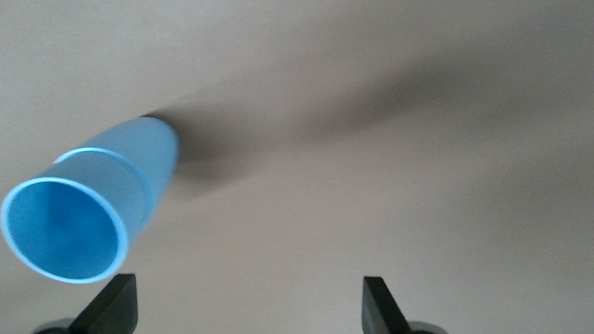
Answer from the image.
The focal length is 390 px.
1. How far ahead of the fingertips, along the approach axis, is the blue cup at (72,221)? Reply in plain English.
110mm along the approach axis.
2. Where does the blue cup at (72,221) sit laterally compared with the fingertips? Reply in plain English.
Estimate: 135mm left.
